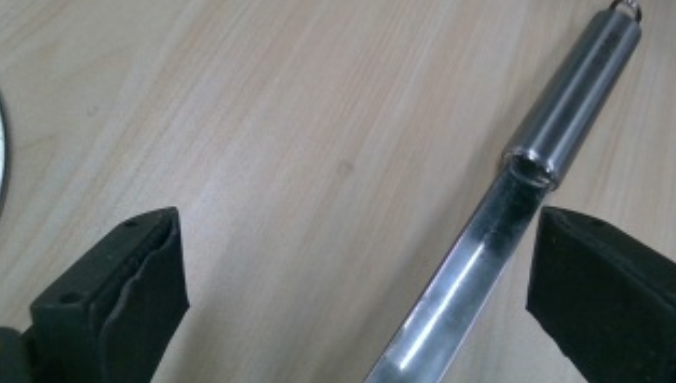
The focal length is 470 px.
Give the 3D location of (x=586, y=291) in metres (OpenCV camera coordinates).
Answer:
(0.043, 0.017, 0.083)

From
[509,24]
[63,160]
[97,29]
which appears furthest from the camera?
[509,24]

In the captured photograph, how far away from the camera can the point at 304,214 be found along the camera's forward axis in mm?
149

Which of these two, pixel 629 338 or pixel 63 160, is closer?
pixel 629 338

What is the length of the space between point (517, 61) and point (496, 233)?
3.35 inches

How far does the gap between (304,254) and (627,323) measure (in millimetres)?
89

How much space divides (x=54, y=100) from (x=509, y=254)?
154 millimetres

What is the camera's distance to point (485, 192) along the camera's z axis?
0.554 feet

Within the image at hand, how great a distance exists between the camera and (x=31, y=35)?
15.1 cm

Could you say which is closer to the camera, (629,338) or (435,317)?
(629,338)

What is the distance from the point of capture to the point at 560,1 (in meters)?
0.22

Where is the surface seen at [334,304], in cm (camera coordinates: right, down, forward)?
(-0.1, 3.4, 14.0)

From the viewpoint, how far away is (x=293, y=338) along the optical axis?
0.13 m

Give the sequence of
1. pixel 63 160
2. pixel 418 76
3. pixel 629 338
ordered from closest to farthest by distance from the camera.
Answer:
pixel 629 338 → pixel 63 160 → pixel 418 76

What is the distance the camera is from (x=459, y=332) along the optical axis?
0.14 meters

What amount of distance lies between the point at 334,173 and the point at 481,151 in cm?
5.8

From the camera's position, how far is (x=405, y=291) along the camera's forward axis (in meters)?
0.15

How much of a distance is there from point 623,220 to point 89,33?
20.4cm

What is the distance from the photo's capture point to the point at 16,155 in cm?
13.5

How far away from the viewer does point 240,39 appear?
170 millimetres

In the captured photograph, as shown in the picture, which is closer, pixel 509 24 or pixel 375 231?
pixel 375 231

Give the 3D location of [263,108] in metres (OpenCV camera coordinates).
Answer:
(-0.026, -0.029, 0.161)

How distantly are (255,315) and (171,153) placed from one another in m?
0.06
